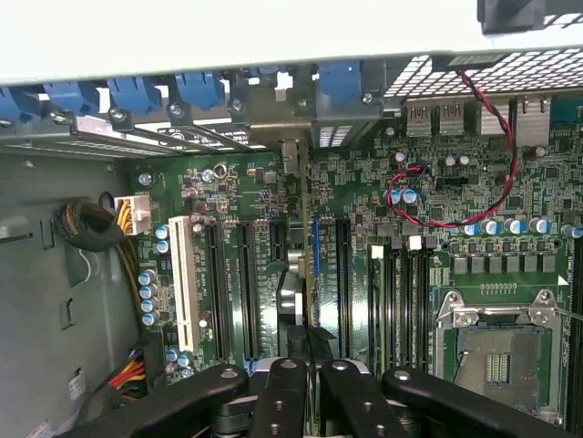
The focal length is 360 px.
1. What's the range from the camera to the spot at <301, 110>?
About 11.3 centimeters
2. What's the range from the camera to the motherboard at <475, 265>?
About 21.4 centimeters
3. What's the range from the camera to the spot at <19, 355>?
About 15.4 centimeters
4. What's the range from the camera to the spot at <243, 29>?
About 7.2 centimeters
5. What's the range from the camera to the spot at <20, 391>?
About 15.4 centimeters
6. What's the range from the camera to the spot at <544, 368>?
About 22.4 centimeters
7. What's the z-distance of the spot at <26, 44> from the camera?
About 7.5 centimeters
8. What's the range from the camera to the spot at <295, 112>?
About 11.3 centimeters
